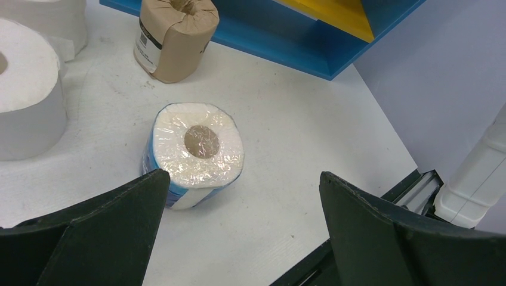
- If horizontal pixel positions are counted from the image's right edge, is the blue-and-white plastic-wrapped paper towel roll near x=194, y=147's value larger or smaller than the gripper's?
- Larger
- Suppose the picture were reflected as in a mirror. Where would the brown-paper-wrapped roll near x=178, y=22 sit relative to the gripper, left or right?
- Right
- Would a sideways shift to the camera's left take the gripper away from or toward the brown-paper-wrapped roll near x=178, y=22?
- Toward
